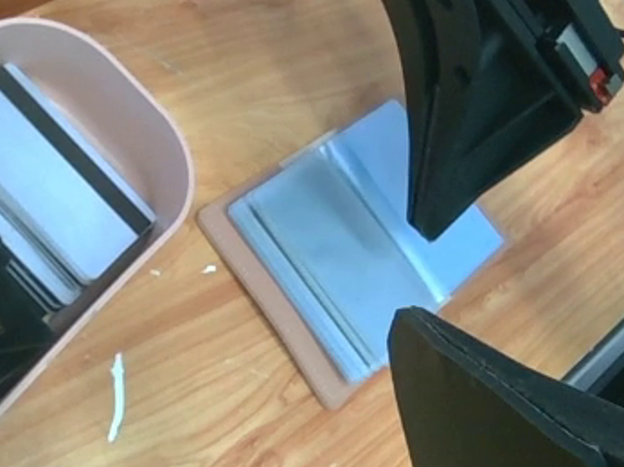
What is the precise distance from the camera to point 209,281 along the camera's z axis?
1.086 feet

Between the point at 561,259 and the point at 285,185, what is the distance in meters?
0.20

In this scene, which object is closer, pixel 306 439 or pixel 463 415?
pixel 463 415

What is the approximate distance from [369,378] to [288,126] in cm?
12.9

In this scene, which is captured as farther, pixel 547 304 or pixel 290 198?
pixel 547 304

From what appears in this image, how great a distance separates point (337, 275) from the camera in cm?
35.2

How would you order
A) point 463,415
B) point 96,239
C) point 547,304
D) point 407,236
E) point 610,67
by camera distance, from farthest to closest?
point 547,304 > point 407,236 > point 610,67 > point 96,239 > point 463,415

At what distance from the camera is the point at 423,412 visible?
136mm

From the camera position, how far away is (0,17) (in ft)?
1.02

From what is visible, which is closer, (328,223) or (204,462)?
(204,462)

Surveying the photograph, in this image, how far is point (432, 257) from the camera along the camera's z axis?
399 mm

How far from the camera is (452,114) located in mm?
319

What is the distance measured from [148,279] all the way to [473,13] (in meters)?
0.16

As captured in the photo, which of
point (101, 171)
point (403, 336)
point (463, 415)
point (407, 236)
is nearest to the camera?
point (463, 415)

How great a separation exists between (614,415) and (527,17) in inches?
8.73

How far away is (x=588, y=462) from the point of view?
0.09 m

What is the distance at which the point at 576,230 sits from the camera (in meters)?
0.50

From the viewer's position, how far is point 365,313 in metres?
0.35

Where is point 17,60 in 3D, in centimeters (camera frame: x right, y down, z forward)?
(-11.5, -6.8, 29.0)

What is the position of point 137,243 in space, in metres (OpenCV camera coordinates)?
(-0.068, 0.004, 0.295)

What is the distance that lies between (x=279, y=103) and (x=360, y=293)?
0.11 m

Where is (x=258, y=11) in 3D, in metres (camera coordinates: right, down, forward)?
(-0.029, -0.118, 0.411)

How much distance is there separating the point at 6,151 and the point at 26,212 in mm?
25
